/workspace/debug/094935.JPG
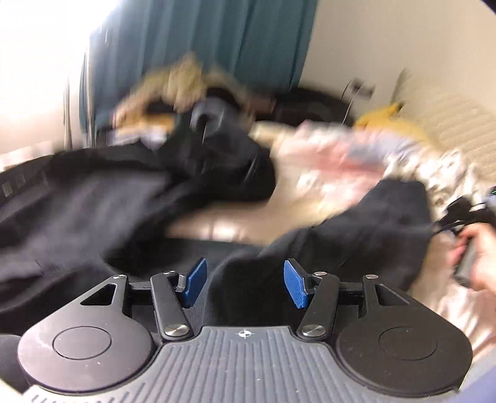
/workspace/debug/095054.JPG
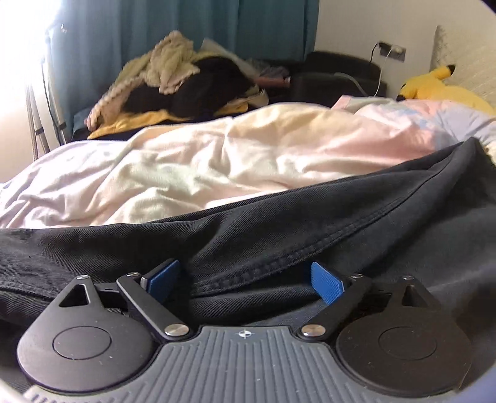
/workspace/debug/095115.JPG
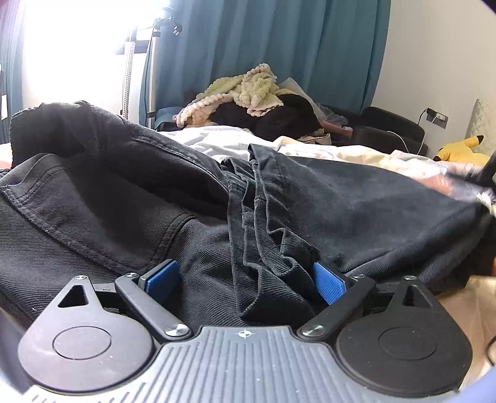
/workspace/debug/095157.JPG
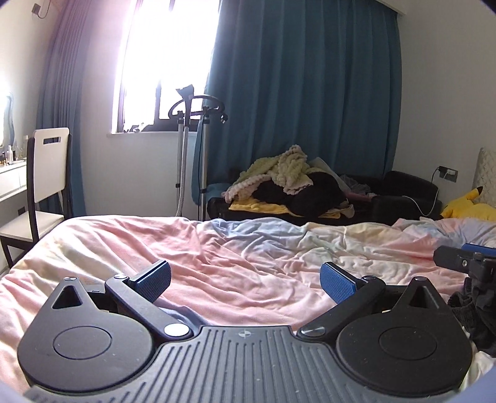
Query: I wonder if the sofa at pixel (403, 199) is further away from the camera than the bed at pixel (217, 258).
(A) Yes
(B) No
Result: (A)
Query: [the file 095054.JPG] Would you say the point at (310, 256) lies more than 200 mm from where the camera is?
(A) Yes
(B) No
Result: (B)
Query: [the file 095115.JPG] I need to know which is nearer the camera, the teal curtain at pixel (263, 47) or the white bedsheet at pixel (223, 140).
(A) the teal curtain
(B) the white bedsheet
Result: (B)
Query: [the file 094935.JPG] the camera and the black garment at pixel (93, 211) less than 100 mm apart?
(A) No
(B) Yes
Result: (A)
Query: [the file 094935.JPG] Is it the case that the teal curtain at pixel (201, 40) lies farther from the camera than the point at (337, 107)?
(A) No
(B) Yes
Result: (A)
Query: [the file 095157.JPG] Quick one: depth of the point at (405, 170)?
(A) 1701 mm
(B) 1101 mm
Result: (A)
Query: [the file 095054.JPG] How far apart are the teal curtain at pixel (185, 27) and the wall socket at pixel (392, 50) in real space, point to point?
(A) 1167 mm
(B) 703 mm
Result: (A)
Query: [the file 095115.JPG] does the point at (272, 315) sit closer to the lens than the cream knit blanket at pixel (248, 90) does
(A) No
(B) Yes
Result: (B)
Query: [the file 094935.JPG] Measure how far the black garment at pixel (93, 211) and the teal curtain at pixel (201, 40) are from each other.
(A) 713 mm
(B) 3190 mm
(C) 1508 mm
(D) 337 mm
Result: (C)
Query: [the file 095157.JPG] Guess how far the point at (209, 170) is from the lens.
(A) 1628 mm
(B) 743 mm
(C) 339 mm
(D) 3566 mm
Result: (A)
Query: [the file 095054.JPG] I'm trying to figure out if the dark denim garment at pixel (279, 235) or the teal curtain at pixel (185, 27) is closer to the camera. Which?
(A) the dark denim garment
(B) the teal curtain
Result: (A)
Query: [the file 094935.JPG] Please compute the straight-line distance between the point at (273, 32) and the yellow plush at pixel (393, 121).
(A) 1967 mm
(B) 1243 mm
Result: (B)
